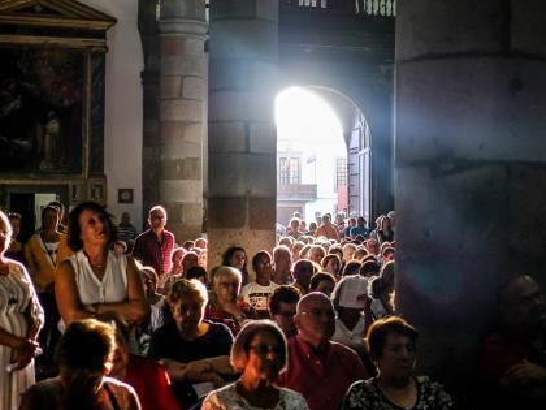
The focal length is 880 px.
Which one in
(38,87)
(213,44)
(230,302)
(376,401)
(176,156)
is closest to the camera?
(376,401)

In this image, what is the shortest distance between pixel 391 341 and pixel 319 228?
657 inches

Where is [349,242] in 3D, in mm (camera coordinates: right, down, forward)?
(1260, 624, 14531)

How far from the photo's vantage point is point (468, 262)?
3954mm

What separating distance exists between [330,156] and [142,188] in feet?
104

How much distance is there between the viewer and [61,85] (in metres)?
21.6

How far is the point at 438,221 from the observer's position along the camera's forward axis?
4.03m

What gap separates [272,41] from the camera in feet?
31.9

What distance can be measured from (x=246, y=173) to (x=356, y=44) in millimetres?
12872

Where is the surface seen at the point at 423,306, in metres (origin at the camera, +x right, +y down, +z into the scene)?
(0.70, 0.48, 4.10)

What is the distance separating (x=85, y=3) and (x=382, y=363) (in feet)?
64.3

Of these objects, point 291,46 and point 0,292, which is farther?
point 291,46

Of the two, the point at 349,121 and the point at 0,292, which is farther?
the point at 349,121

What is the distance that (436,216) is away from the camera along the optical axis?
159 inches

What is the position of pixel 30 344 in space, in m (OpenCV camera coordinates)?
(-1.31, 0.76, 4.99)

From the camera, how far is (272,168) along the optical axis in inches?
395

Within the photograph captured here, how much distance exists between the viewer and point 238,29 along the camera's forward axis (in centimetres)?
952

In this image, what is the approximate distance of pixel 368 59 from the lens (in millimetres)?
22633

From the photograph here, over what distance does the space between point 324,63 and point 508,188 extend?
62.6 feet

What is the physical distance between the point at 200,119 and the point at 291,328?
8477 millimetres

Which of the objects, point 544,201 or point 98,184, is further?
point 98,184

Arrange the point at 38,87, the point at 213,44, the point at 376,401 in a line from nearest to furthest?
the point at 376,401
the point at 213,44
the point at 38,87

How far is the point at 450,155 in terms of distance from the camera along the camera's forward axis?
157 inches
